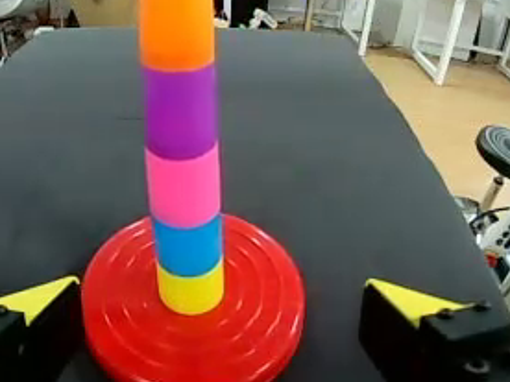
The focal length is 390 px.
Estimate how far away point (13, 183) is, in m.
0.386
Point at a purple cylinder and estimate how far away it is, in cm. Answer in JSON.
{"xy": [180, 98], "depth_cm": 16.8}
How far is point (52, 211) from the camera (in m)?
0.358
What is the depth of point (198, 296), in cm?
24.2
